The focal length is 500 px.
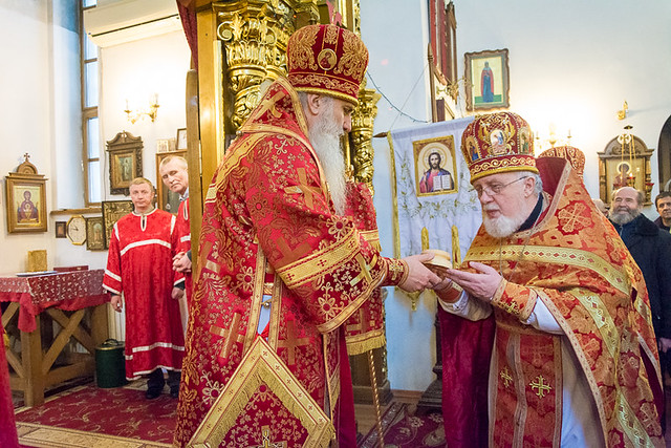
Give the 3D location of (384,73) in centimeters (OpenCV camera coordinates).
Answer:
(44, -134, 448)

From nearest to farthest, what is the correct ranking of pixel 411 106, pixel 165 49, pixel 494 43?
pixel 411 106, pixel 165 49, pixel 494 43

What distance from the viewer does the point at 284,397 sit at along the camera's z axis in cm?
169

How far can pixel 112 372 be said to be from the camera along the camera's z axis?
17.9 ft

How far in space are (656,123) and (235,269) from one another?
9273 millimetres

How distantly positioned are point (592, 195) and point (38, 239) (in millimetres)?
9112

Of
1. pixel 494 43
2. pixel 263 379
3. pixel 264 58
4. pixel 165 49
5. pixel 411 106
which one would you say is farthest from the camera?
pixel 494 43

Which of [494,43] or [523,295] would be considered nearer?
[523,295]

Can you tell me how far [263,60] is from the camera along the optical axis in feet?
8.43

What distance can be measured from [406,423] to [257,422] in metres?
2.54

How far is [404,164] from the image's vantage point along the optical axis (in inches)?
168

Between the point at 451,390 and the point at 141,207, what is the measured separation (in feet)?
12.9

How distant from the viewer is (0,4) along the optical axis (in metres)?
6.80

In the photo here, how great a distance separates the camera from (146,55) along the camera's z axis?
7.02 meters

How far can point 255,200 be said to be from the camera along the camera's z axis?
164cm

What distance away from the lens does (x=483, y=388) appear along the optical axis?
227cm

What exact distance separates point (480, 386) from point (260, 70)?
187 centimetres

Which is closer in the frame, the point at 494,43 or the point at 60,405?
the point at 60,405

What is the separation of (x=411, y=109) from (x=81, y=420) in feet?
13.1

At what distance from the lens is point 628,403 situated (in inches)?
75.4

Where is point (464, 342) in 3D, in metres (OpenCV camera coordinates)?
(0.59, 0.54, 2.28)

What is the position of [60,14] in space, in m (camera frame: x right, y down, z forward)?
(-4.17, -3.18, 7.61)

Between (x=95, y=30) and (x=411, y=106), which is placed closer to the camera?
(x=411, y=106)
